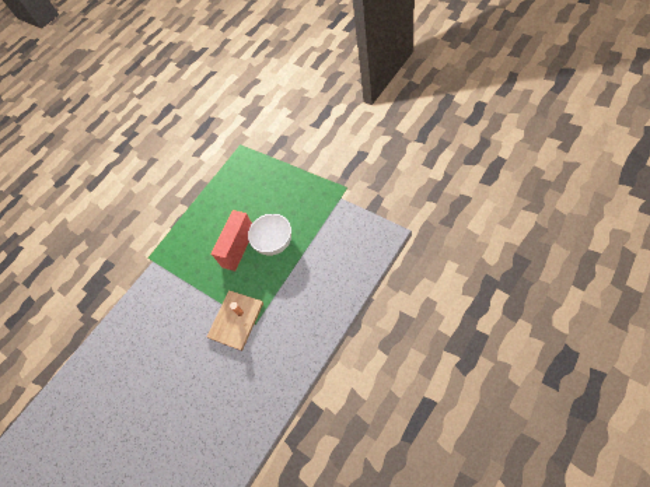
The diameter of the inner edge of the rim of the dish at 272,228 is 98 millimetres.
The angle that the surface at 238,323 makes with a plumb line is 90°.
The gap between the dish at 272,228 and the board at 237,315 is 102 millimetres.
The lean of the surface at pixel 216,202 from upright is 90°.
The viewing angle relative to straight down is 30°.
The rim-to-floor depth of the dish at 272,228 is 41 millimetres.
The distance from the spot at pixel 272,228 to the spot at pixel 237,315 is 227 millimetres.
